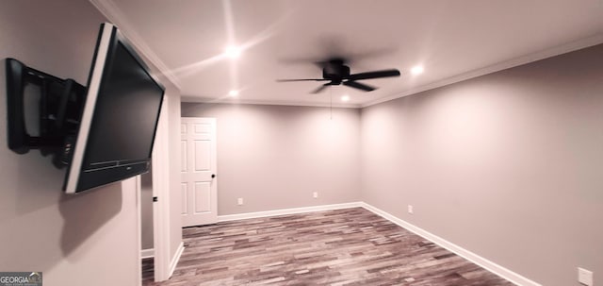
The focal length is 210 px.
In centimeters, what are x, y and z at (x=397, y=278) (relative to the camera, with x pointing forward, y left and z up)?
(240, -108, -153)

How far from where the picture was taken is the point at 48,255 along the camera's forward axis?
90 centimetres

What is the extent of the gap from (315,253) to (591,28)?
11.3ft

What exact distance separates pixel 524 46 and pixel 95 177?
3313mm

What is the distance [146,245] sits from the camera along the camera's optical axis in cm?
304

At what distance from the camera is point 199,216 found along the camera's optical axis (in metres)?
3.99

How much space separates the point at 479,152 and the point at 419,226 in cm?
155

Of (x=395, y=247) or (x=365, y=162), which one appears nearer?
(x=395, y=247)

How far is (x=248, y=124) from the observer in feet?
14.3

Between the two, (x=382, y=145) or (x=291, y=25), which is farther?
(x=382, y=145)

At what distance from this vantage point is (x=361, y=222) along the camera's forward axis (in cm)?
407

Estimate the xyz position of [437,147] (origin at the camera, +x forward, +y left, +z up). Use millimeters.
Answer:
(3260, -2085, -72)

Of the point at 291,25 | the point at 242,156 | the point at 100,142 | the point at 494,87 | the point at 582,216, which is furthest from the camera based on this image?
the point at 242,156

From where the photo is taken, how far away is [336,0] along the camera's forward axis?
1.34 metres

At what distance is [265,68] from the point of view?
2.53m

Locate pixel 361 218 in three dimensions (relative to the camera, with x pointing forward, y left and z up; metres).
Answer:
(4.27, -1.20, -1.51)

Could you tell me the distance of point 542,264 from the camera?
2156 mm

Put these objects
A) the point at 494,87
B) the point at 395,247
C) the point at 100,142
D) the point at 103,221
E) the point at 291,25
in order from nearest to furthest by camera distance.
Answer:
the point at 100,142 → the point at 103,221 → the point at 291,25 → the point at 494,87 → the point at 395,247

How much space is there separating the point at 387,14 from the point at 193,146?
3.72 m

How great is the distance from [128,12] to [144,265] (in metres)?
2.93

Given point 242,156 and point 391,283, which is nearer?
point 391,283

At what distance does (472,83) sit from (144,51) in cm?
376

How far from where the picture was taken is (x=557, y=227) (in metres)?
2.06
